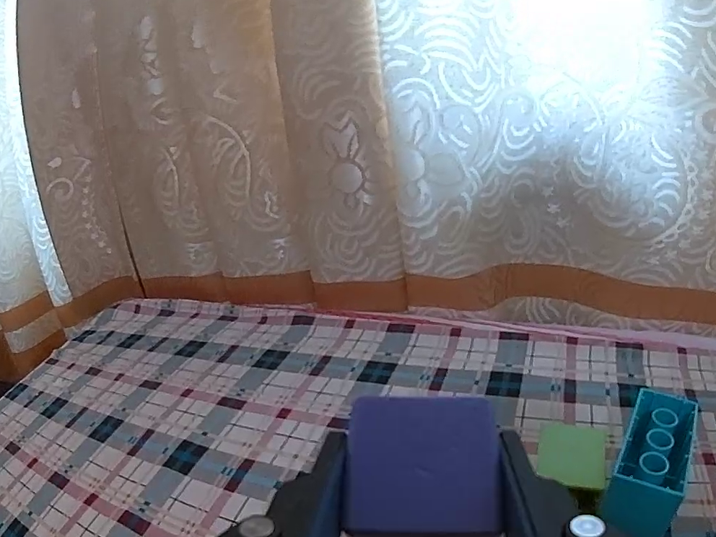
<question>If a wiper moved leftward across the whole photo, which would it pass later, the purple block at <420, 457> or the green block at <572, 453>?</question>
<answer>The purple block.</answer>
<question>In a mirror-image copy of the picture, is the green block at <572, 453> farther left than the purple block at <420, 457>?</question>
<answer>Yes.</answer>
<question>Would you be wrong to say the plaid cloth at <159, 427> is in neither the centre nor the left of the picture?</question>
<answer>Yes.</answer>
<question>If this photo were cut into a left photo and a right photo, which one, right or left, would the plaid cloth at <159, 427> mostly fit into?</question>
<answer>Left.</answer>
